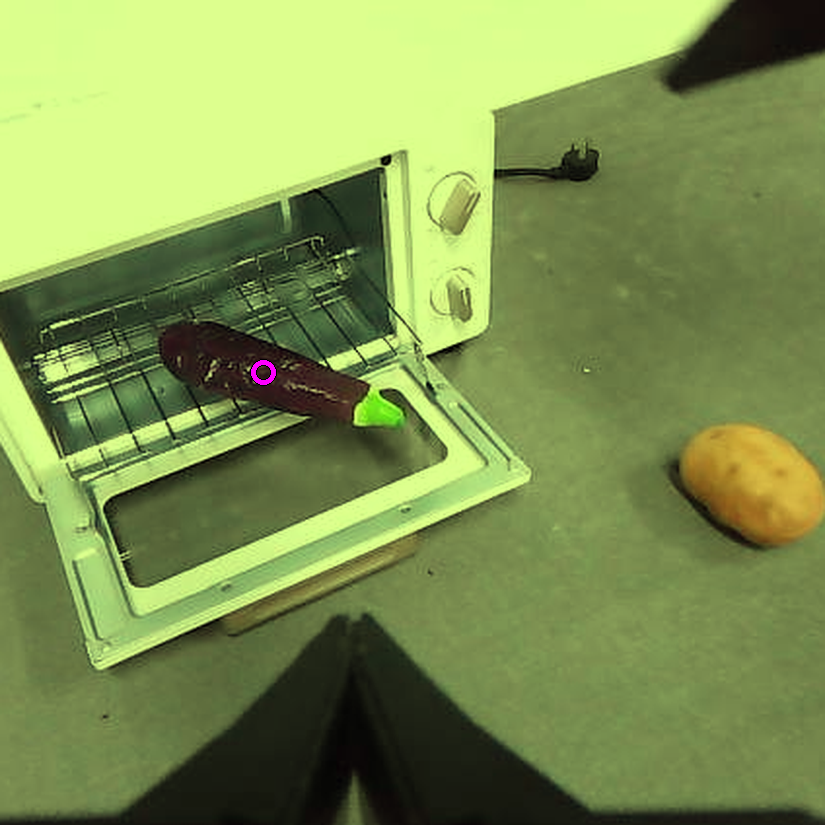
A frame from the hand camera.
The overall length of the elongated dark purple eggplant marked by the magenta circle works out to 17.3 cm.
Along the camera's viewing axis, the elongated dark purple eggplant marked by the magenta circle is 56.6 cm out.
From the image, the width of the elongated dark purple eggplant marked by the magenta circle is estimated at 3.9 cm.
